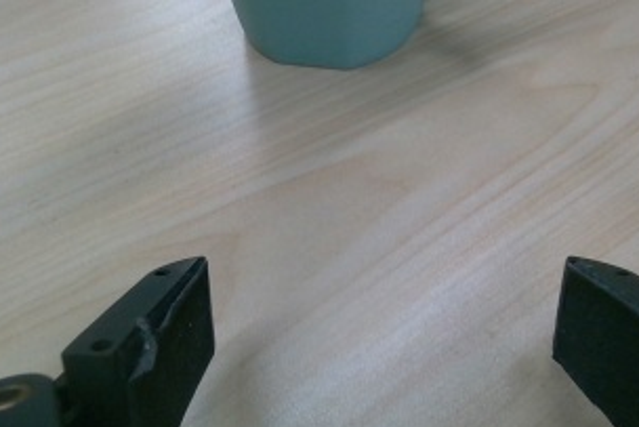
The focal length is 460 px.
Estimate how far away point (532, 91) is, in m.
0.16
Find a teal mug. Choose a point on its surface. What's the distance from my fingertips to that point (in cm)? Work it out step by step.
Where the fingertips would meet: pixel (377, 282), depth ≈ 11.4 cm
Teal mug: pixel (333, 34), depth ≈ 15.5 cm
Ahead = object depth - fingertip depth = 15.5 - 11.4 = 4.1 cm
Right of the fingertips ≈ -1.2 cm
Down from the fingertips ≈ -8.2 cm
Total distance = sqrt(ahead^2 + right^2 + down^2) = sqrt(4.1^2 + (-1.2)^2 + (-8.2)^2) = 9.2 cm
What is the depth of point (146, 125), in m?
0.16
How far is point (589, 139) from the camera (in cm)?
14.6
